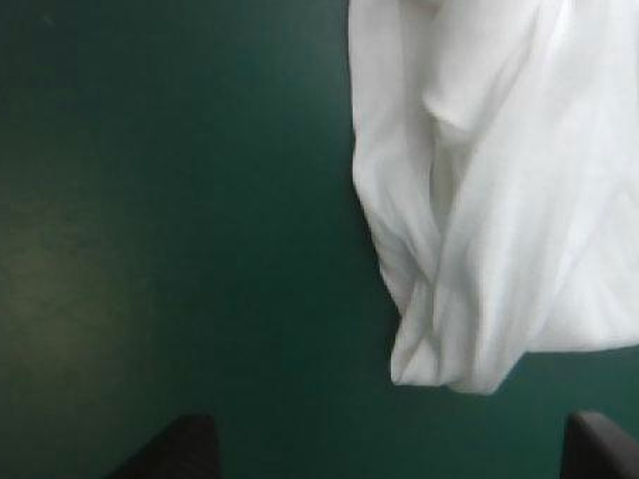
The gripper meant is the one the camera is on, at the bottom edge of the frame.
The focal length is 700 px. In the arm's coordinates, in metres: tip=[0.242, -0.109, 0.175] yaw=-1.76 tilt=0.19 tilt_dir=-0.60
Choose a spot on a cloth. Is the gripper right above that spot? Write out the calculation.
Cloth: at (601, 162)
Where the gripper would land: (369, 320)
Gap right in the picture ≈ 0.067 m
Gap up in the picture ≈ 0.047 m
Picture right, in the arm's axes = (cos(yaw), sin(yaw)) = (cos(-1.76), sin(-1.76)) = (-0.188, -0.982)
Picture up, in the arm's axes = (-sin(yaw), cos(yaw)) = (0.982, -0.188)
Move = gap right · picture right + gap up · picture up = 0.067 · (-0.188, -0.982) + 0.047 · (0.982, -0.188) = (0.034, -0.075) m
Goal = tip + move = (0.242, -0.109) + (0.034, -0.075) = (0.276, -0.184) m
Distance to move = √(0.034² + (-0.075)²) = 0.082 m
Lined up (within 0.02 m)? 0.082 ≥ 0.02, so no
